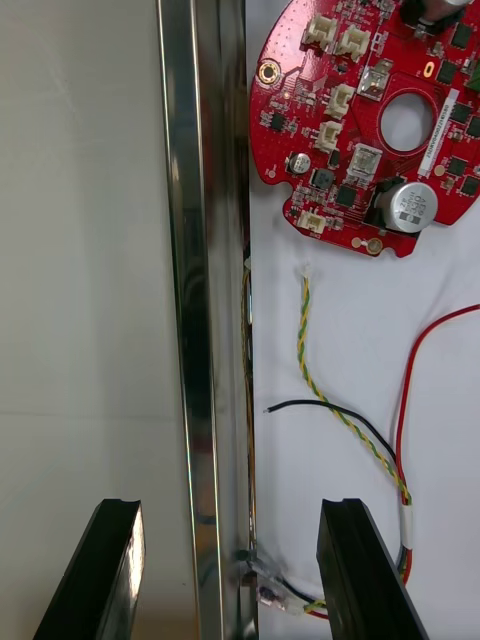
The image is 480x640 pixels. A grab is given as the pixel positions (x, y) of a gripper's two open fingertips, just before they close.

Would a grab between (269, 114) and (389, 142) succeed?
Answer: Yes

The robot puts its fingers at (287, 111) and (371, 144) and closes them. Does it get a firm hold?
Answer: Yes

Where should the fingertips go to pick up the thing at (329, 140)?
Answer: [[296, 110], [365, 133]]

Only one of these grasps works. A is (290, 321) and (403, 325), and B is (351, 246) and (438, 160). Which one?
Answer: B

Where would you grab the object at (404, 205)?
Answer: [[388, 259], [407, 144]]

